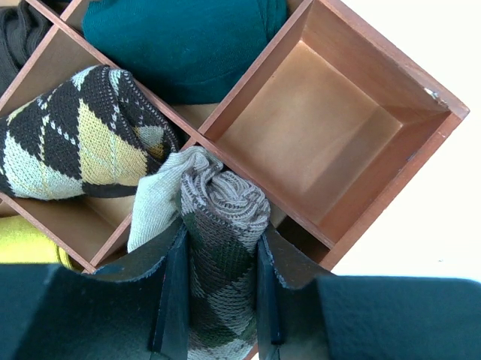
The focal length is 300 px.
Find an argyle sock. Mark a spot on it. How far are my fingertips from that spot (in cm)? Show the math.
Where the fingertips would meet: pixel (227, 216), depth ≈ 14.9 cm
Argyle sock: pixel (91, 135), depth ≈ 12.6 cm
Ahead = object depth − fingertip depth = 12.6 − 14.9 = -2.3 cm
Right of the fingertips ≈ -5.8 cm
Down from the fingertips ≈ -3.8 cm
Distance = √(ahead² + right² + down²) = √((-2.3)² + (-5.8)² + (-3.8)²) = 7.3 cm
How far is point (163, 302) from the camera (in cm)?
6.9
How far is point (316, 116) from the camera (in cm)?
17.2
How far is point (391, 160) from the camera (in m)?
0.148
